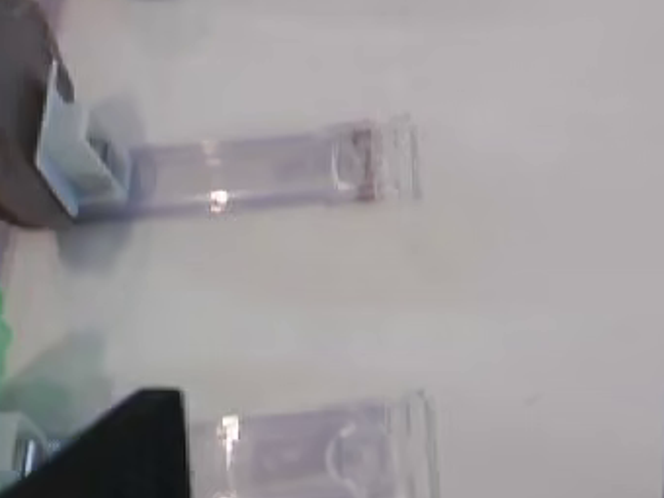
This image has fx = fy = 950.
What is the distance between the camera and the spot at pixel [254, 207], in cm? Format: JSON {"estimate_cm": 39.4}
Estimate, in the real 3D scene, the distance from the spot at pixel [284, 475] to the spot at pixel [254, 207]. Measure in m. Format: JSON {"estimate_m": 0.114}
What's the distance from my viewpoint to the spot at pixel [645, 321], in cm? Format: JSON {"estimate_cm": 33.9}
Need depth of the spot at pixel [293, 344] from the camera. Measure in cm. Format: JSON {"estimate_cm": 35.7}
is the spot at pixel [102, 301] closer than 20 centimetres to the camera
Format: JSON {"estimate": false}
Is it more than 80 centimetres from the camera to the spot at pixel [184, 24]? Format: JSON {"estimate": false}
